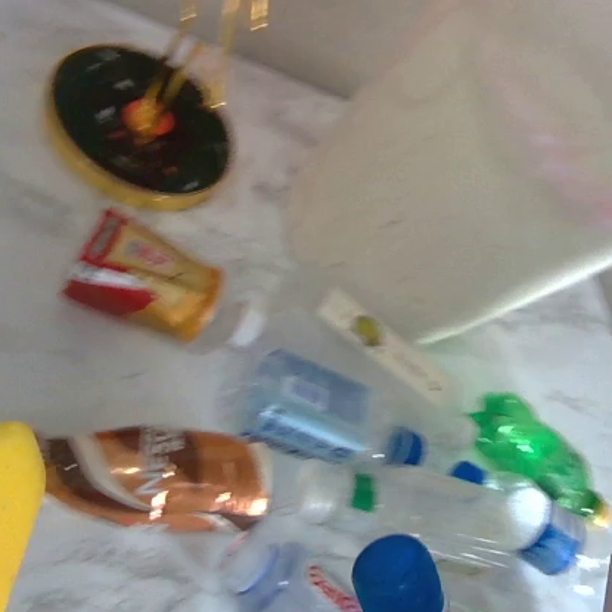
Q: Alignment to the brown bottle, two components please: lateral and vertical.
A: left by 3.1 inches and down by 7.0 inches
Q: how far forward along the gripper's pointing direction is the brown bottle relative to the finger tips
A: roughly 5.8 inches
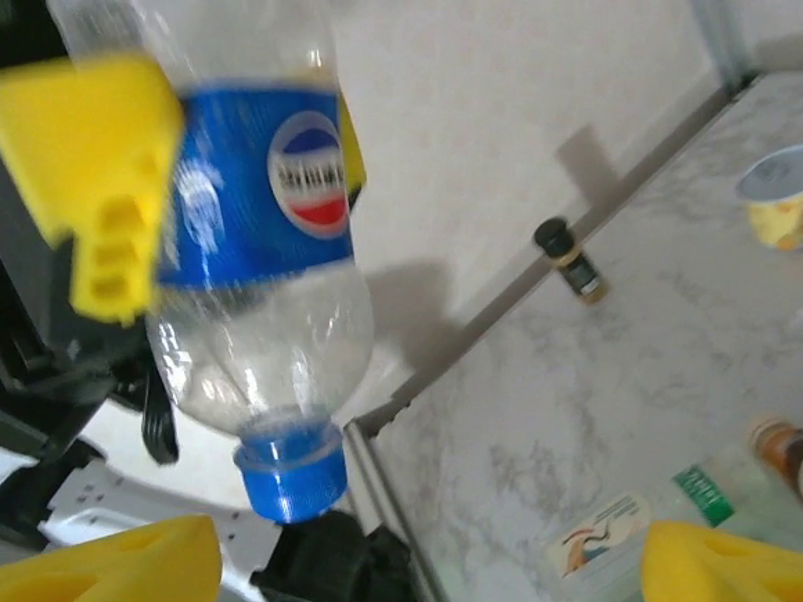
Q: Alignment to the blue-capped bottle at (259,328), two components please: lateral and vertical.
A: left by 1.6 inches and up by 0.7 inches
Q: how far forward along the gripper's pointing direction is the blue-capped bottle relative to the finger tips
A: roughly 2.0 inches
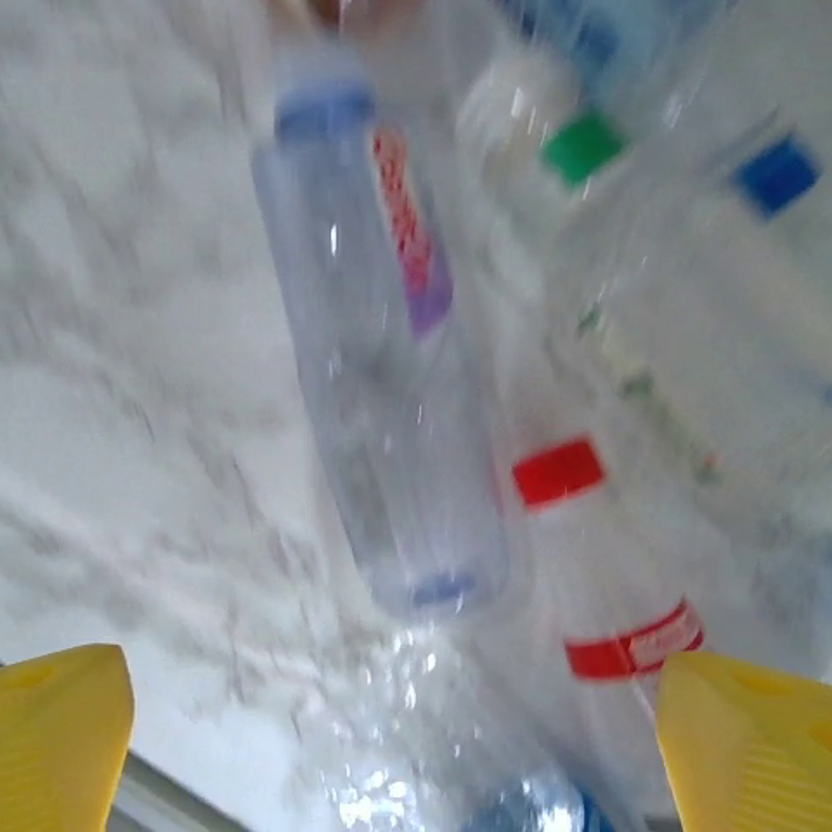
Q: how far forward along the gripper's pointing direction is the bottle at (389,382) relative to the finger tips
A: roughly 5.9 inches
